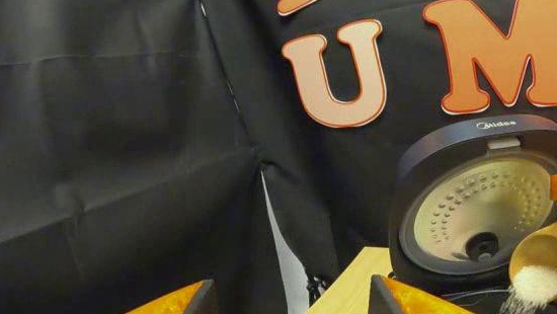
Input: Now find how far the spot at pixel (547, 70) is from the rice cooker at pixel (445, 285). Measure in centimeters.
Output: 56.8 centimeters
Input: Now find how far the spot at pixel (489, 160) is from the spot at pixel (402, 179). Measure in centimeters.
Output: 8.7 centimeters
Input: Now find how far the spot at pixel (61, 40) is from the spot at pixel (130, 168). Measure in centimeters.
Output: 39.8 centimeters
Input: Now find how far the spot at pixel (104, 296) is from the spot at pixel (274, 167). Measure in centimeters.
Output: 72.7 centimeters
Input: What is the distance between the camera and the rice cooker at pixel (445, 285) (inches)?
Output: 13.8 inches
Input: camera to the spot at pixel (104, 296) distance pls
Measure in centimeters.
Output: 57.6 centimeters
